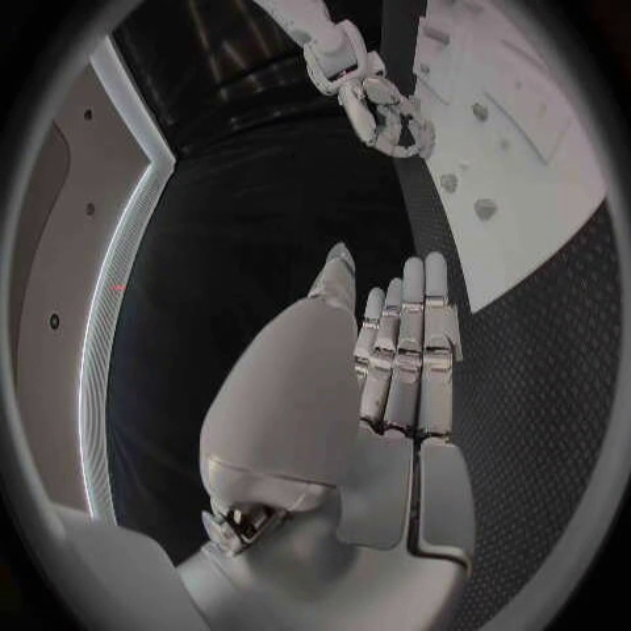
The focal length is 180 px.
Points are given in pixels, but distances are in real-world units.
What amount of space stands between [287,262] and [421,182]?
0.577 m

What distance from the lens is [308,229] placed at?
2.632ft

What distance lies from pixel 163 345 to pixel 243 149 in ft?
4.375

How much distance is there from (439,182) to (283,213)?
0.771 m

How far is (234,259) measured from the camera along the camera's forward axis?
808mm

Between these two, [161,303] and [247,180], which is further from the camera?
[247,180]

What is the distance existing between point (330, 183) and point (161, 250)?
119.7 cm

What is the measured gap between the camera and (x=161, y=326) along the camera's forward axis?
74.7cm

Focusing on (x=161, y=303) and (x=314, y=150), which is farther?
(x=314, y=150)

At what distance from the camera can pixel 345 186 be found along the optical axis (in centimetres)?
87.1

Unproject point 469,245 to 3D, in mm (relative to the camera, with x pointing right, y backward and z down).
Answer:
(206, -187, -77)

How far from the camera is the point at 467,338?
0.201m

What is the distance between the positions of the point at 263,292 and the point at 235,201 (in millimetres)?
603

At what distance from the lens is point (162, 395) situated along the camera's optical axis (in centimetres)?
63.0

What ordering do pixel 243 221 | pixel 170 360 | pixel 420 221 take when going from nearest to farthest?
pixel 420 221, pixel 170 360, pixel 243 221

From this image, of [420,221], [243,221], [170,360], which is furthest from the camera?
[243,221]

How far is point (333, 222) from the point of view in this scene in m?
0.797

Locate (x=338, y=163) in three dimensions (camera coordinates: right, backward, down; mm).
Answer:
(122, -944, -742)

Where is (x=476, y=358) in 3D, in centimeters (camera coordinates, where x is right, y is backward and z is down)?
(20.8, -18.0, 4.4)

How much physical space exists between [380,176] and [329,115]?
893 mm

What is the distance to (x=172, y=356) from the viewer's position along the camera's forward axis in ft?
2.249

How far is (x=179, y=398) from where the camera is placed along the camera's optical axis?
0.620m

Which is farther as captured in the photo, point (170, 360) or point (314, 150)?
point (314, 150)
